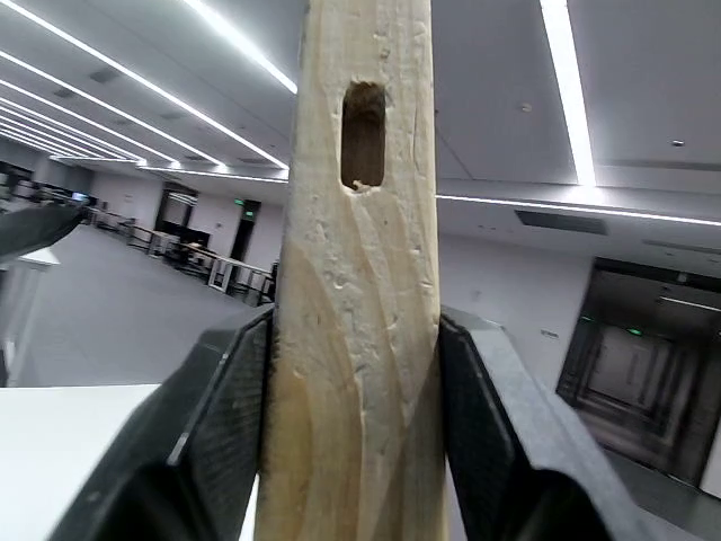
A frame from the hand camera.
Estimate the distance from the camera to the held leg at [358, 225].
0.082 metres.
i need the depth for the surface at [322, 354]
0.077 metres.
How far from the camera would you say the surface at [408, 362] is?
0.078 metres.
The surface at [408, 362] is how far from the held leg at [358, 225]?
0.034 metres.
How far off is the surface at [373, 455] from whoever took this picture?
0.074 metres.
